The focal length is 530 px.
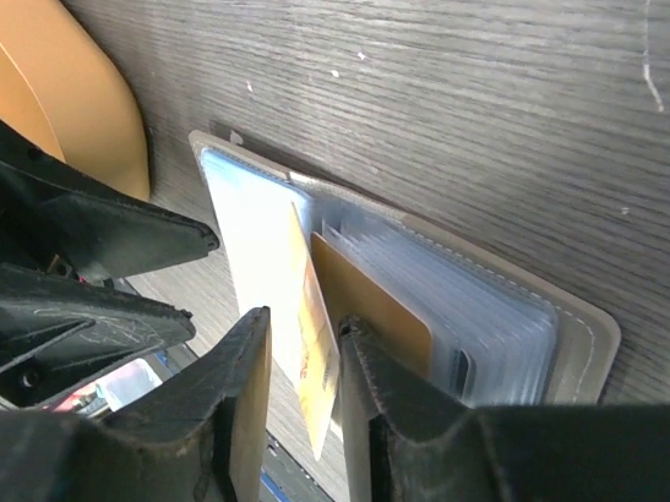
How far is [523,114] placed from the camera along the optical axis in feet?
0.342

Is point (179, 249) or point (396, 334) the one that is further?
point (179, 249)

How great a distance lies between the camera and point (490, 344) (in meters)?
0.130

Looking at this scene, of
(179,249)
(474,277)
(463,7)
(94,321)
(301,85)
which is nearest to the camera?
(463,7)

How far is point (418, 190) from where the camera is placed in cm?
13.5

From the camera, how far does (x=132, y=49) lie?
233 millimetres

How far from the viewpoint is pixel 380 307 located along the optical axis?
149 mm

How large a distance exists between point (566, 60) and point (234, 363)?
0.267ft

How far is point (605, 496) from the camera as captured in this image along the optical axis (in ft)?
0.104

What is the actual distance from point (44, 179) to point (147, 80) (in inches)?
2.51

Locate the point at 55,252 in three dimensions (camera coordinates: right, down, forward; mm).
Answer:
(-126, 1, 233)

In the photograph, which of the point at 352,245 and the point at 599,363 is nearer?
the point at 599,363

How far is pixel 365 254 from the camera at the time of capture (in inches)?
6.10

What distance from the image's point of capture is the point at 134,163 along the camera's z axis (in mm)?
259

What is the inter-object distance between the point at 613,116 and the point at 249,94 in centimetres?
11.6

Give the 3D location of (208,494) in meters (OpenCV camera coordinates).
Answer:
(-0.015, 0.029, 0.062)

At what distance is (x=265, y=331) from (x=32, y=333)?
11.3 centimetres

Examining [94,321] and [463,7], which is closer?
[463,7]

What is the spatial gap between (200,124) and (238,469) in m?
0.159

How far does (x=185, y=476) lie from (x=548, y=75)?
0.089 meters

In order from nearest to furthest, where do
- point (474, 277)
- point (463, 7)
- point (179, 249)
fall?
1. point (463, 7)
2. point (474, 277)
3. point (179, 249)

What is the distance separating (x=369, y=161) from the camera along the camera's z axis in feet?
0.472

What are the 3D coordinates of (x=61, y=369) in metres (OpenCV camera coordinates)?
(-0.109, 0.047, 0.205)
